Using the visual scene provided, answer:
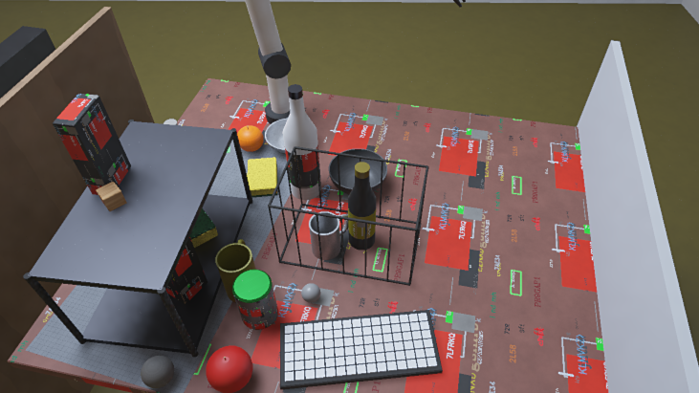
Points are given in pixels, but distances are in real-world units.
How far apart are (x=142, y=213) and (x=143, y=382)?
0.980ft

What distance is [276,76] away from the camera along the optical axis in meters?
1.336

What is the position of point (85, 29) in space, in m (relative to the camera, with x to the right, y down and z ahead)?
(-0.721, -0.458, 1.443)

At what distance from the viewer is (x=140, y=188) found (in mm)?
984

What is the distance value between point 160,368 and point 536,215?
0.878 m

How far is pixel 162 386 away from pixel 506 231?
78.9 cm

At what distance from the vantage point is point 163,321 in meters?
1.033

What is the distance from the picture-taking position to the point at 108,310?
3.455 ft

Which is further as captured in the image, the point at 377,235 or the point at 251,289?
the point at 377,235

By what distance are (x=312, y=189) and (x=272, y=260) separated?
0.204m

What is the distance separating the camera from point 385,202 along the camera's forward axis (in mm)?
1257

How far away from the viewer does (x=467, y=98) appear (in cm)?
275.8

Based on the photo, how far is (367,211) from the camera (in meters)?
1.066

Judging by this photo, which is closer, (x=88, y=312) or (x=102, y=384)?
(x=102, y=384)

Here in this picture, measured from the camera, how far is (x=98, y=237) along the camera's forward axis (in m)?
0.907

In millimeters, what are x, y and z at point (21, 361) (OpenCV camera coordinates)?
(-619, 313, 998)
